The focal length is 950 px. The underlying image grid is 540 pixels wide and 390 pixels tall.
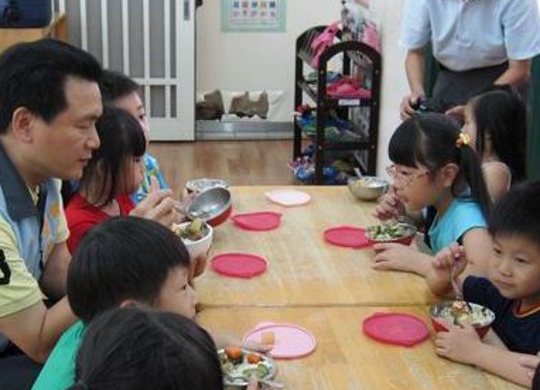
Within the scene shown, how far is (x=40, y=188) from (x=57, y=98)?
31 centimetres

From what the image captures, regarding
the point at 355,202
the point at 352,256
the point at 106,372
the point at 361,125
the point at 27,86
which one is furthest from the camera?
the point at 361,125

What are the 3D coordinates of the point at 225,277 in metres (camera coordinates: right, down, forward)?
(-0.11, 0.20, 2.26)

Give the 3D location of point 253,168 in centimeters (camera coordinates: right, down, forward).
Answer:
(-10, -16, 586)

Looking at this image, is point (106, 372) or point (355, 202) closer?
point (106, 372)

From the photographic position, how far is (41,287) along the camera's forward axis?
89.3 inches

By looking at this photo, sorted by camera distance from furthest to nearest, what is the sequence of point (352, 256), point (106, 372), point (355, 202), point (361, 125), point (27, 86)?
point (361, 125) → point (355, 202) → point (352, 256) → point (27, 86) → point (106, 372)

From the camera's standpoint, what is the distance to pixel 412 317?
2.02 meters

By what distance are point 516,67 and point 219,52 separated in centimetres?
334

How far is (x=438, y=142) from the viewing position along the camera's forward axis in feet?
7.99

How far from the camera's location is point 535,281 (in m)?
2.00

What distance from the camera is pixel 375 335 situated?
75.6 inches

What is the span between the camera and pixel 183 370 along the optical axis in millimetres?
1201

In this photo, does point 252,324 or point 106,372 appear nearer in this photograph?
point 106,372

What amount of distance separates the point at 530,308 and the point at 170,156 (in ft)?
14.1

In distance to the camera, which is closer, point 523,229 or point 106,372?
point 106,372

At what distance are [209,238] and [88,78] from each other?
0.51 metres

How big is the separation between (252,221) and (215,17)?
13.3ft

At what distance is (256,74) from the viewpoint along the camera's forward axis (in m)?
6.62

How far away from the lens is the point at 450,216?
8.07ft

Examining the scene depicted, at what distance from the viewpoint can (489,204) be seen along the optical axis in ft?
8.15

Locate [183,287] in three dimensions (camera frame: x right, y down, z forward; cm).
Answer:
(-15, 16, 165)

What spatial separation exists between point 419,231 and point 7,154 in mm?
1221
